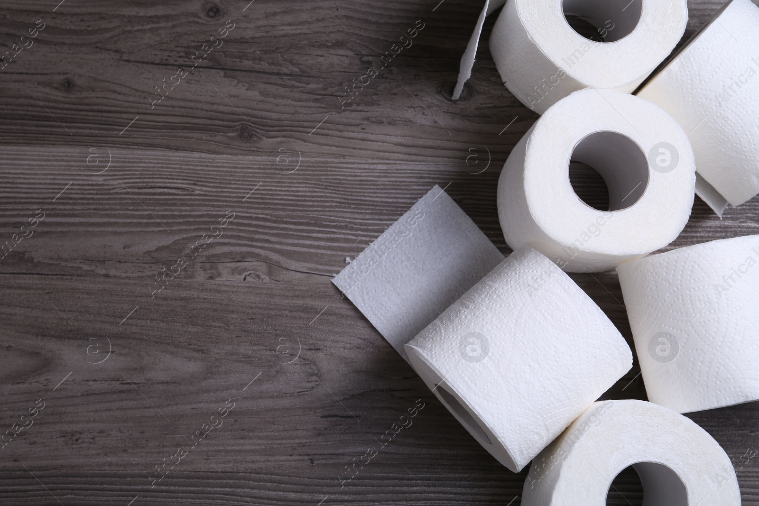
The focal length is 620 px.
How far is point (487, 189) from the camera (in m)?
0.442
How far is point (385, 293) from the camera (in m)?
0.425
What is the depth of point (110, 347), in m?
0.424
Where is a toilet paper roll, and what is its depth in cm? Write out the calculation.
Pixel: (521, 356)
Endpoints: (446, 406), (595, 304)
Size in the image = sqrt((595 - 446)**2 + (406 - 304)**2) = 181 px
True size ~ 10.3 cm
Depth = focal length * true size / size in the image = 620 * 10.3 / 181 = 35.3 cm
